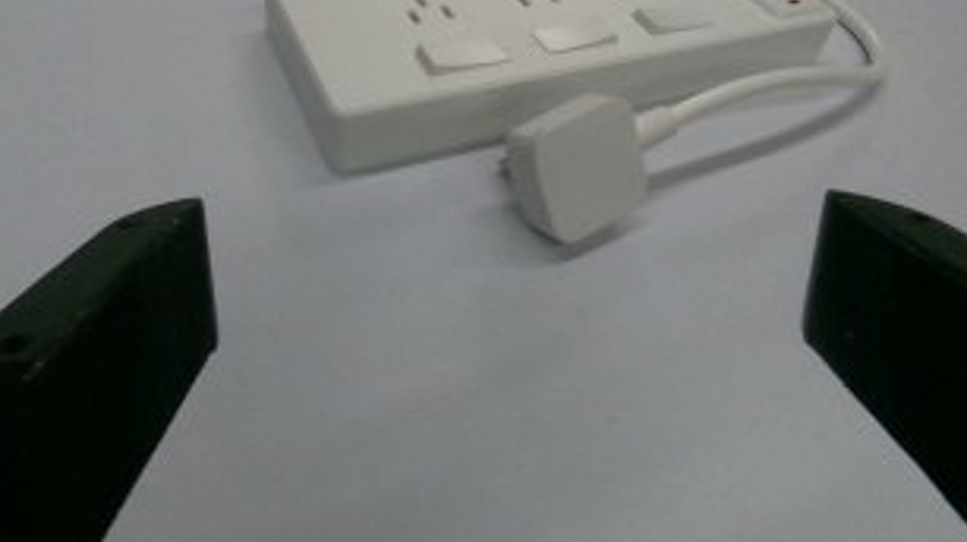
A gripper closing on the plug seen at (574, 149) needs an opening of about 4 centimeters.
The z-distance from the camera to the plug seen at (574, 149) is 19 centimeters.
